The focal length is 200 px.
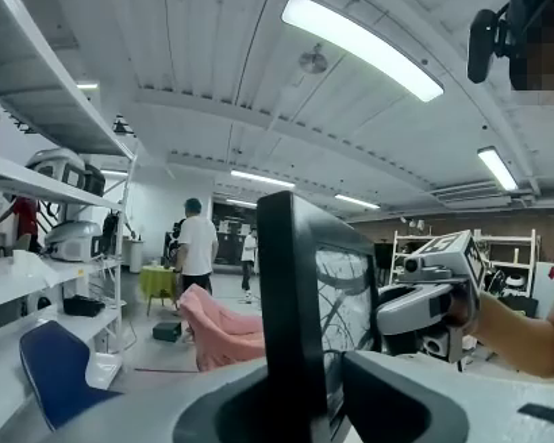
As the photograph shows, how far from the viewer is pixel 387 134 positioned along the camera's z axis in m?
2.441

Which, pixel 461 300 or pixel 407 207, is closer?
pixel 461 300

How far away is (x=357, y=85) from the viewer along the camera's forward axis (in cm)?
180.8

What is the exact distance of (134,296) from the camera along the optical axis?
3.584 meters

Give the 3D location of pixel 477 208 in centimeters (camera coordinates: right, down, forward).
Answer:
(410.8, -44.2, 304.1)

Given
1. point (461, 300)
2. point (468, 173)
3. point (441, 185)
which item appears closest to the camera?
point (461, 300)

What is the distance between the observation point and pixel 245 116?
2.571 meters

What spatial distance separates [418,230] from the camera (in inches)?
163.78

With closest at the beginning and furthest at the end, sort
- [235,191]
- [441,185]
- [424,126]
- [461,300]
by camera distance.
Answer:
[461,300] < [424,126] < [441,185] < [235,191]

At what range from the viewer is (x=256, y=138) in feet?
11.053

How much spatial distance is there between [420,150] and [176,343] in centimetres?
426.6

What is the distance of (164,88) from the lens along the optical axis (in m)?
2.271

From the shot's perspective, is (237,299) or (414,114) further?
(237,299)

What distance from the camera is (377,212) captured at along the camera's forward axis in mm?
4983

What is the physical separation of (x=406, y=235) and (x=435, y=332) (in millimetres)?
5247

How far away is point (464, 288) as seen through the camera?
160mm

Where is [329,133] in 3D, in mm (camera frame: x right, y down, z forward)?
(706, -1295, 2819)

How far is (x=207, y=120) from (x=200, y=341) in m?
2.929

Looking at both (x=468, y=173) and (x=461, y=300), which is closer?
(x=461, y=300)

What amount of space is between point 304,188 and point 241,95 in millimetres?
2957

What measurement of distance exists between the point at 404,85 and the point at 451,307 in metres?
1.704

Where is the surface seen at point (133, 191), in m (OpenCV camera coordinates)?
(-3.388, -0.785, 4.543)

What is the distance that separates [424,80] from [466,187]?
9.552 ft
